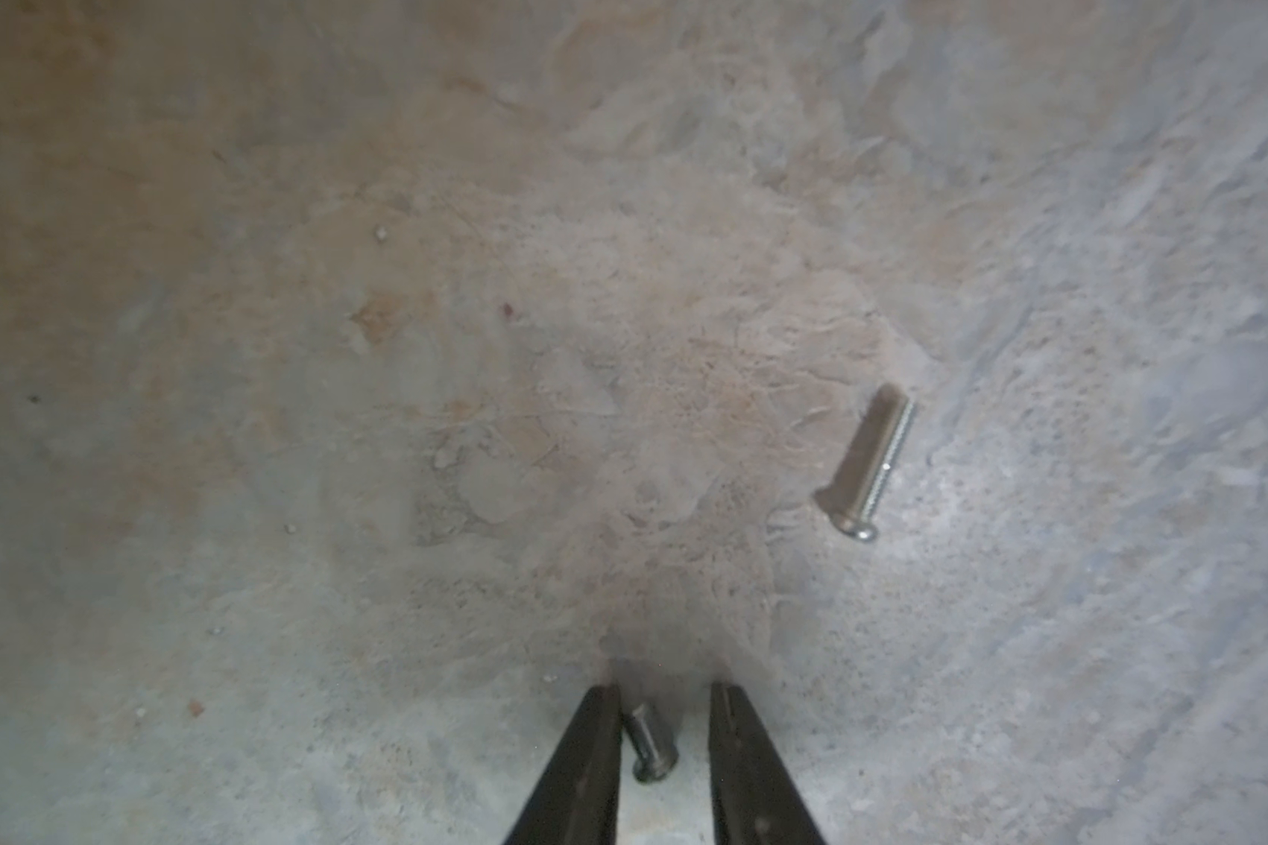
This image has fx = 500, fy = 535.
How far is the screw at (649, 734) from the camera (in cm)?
9.0
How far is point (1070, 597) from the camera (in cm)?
8.3
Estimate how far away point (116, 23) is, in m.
0.07
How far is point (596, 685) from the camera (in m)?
0.09
